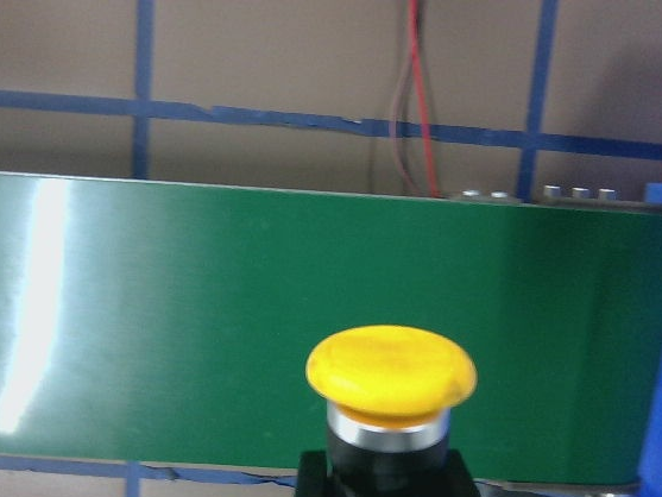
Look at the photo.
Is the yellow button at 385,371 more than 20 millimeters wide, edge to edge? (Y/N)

Y

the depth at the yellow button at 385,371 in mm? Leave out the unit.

136

